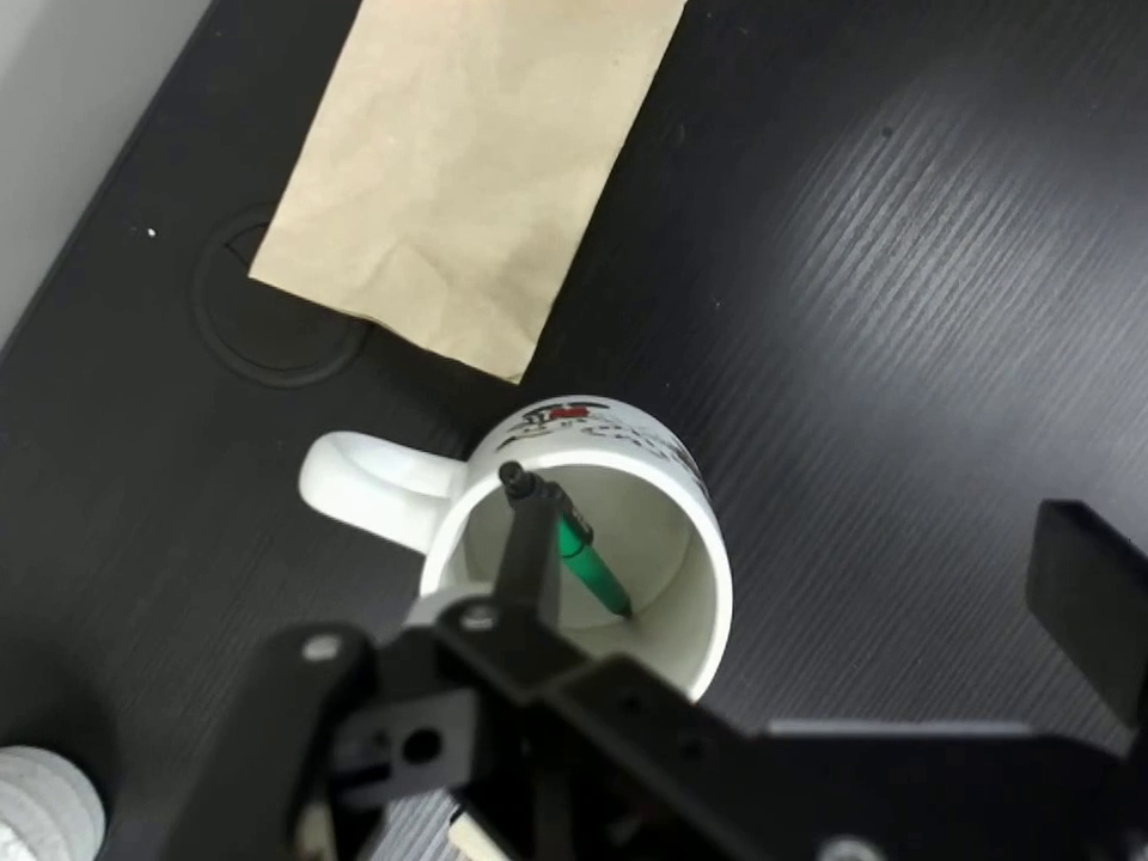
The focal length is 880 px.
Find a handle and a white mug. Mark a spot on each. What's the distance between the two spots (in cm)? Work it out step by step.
Handle: at (373, 482), depth ≈ 25.4 cm
White mug: at (421, 498), depth ≈ 25.3 cm
Difference in the image plane ≈ 1.5 cm
Depth difference = 25.4 - 25.3 = 0.1 cm
Straight-line distance = √(difference in the image plane² + depth difference²) = √(1.5² + 0.1²) = 1.5 cm
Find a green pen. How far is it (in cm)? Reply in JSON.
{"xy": [612, 596], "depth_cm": 31.5}
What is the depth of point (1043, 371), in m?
0.351
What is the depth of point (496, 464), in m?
0.244
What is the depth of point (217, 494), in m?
0.340
